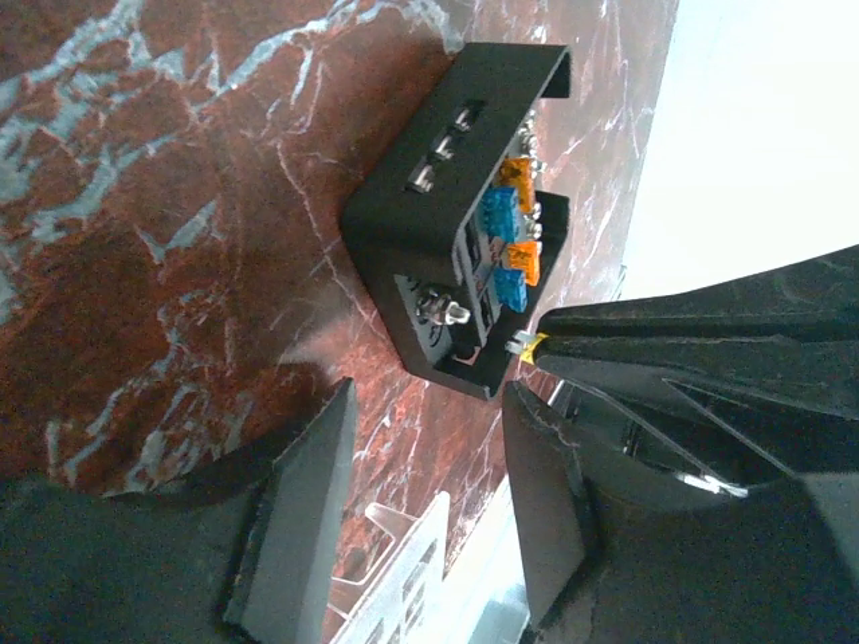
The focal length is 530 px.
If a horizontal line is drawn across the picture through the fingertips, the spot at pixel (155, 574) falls below it.
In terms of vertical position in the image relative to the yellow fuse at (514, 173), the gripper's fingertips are further down.
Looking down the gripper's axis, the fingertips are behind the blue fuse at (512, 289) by 4.0 centimetres.
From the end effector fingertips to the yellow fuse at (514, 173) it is 6.8 centimetres.
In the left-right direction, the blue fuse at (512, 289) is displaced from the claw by 3.3 centimetres to the right.
